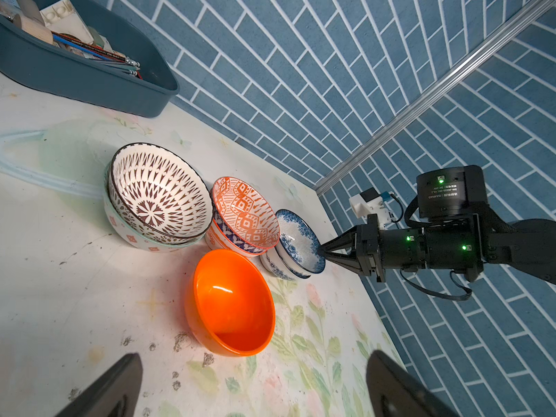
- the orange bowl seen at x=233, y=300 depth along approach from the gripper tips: 16.2 cm
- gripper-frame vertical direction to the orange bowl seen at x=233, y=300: down
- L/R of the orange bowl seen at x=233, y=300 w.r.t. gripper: left
